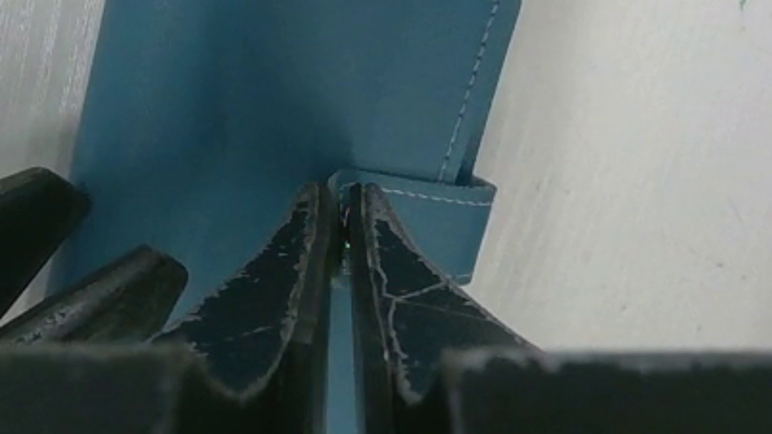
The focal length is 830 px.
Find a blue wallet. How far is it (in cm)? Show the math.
Pixel: (298, 64)
Edge pixels: (90, 80), (470, 165)
Size in pixels = √((470 − 90)² + (165 − 80)²) = 389 px
Physical size ≈ 7.7 cm
Depth = focal length × physical size ÷ size in pixels = 830 × 7.7 ÷ 389 = 16.4 cm
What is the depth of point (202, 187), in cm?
15.8
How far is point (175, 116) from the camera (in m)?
0.15
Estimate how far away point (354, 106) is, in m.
0.16
